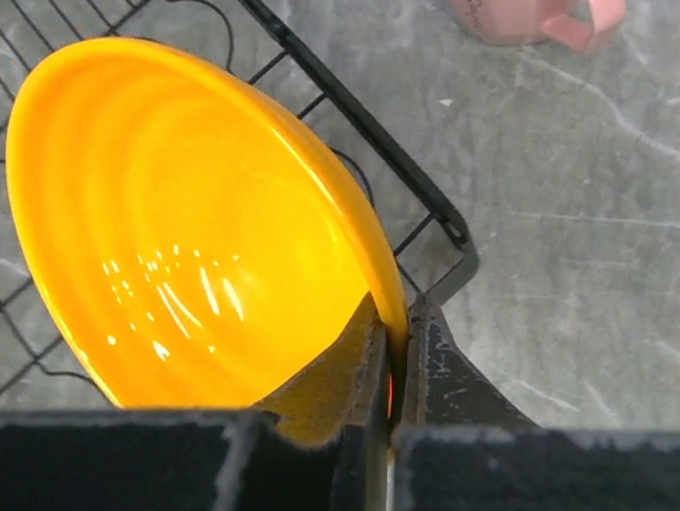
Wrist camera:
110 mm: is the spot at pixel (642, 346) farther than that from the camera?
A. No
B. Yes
B.
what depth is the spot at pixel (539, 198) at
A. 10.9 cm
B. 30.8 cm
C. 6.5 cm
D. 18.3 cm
B.
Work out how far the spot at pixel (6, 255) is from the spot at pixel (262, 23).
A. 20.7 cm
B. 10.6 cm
A.
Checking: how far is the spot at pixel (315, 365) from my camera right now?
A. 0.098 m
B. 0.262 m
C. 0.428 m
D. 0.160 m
A.
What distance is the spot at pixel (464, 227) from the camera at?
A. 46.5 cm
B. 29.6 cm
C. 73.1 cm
B.
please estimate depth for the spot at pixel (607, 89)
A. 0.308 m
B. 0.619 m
A.
